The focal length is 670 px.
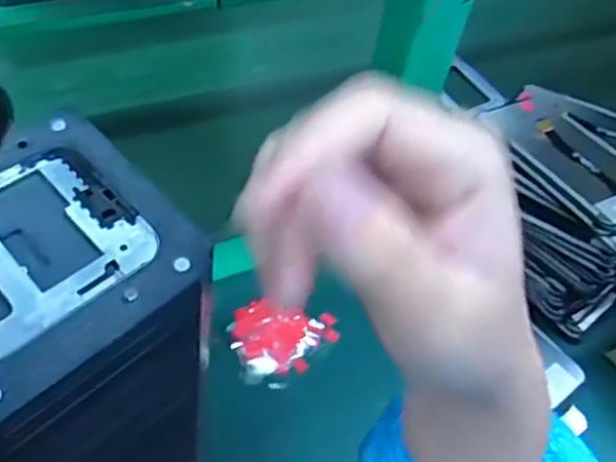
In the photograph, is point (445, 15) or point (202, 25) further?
point (202, 25)

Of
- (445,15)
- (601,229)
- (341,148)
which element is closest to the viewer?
(341,148)

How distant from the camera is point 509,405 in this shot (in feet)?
0.801

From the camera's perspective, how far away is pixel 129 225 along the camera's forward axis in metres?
0.268

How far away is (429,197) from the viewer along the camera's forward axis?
0.189 m

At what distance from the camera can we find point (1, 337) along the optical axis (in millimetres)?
234

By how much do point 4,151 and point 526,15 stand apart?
3.869 feet

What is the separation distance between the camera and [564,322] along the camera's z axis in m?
0.574

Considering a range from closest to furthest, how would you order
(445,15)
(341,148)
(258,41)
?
1. (341,148)
2. (445,15)
3. (258,41)

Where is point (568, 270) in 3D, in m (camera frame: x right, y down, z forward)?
(0.209, 0.031, 0.550)

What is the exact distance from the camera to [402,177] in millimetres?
184

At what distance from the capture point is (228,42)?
2.604 ft

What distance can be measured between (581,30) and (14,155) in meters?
1.051

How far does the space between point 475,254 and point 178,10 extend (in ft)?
2.254

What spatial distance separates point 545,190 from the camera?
53.6cm

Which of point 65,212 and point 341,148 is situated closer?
point 341,148

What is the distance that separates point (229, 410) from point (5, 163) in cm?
29.3

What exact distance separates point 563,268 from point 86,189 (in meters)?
0.410

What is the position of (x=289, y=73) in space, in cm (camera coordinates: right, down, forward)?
(-2.3, -19.1, 79.2)

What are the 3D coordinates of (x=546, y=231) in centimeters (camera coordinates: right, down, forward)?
(19.2, -0.1, 54.7)

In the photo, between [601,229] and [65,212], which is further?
[601,229]

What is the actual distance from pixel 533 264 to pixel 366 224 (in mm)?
438

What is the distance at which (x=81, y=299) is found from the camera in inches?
9.74
